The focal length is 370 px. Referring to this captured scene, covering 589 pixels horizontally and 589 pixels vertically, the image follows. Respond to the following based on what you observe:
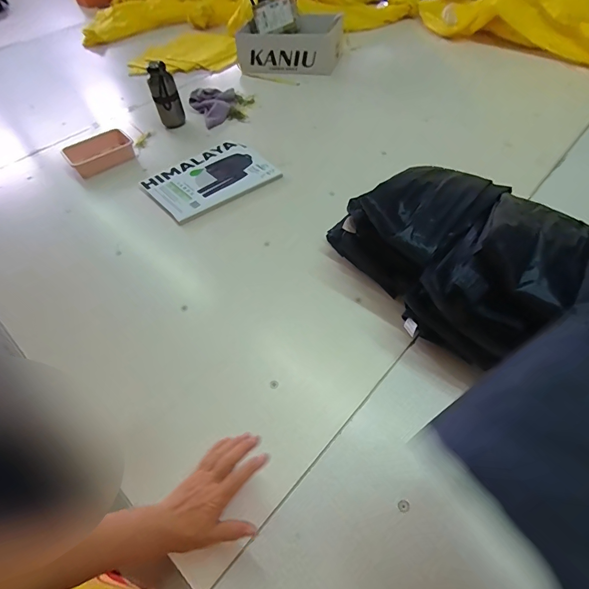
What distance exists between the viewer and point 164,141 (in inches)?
43.40

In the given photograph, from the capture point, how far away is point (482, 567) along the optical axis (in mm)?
400

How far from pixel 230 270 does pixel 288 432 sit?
13.01 inches

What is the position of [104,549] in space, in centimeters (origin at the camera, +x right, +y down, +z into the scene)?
(-19.4, 26.1, 37.2)

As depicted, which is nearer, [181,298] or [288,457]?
[288,457]

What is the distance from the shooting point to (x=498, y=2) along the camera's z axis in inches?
51.91

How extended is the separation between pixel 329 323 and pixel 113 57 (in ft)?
6.00

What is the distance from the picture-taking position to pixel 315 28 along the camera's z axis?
1.41 m

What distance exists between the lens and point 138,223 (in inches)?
33.56

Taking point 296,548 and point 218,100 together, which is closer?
point 296,548

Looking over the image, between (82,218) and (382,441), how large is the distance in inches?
32.79

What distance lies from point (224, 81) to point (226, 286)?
109.2cm

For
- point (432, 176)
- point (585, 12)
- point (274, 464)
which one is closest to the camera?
point (274, 464)

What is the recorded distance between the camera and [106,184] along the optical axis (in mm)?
1006

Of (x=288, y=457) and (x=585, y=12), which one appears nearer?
(x=288, y=457)

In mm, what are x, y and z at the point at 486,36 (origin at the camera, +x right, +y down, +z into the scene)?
(718, -965, 1378)

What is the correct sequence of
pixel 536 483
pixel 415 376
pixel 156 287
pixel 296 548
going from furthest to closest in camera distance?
pixel 156 287
pixel 415 376
pixel 296 548
pixel 536 483

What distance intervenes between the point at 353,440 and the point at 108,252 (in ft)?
2.14

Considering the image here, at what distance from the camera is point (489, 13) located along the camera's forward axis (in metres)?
1.35

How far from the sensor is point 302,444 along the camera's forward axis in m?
0.52

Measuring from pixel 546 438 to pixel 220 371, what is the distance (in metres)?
0.46

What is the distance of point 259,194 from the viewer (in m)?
0.90

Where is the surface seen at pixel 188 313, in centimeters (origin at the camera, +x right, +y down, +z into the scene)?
(-20.1, 3.6, 69.9)
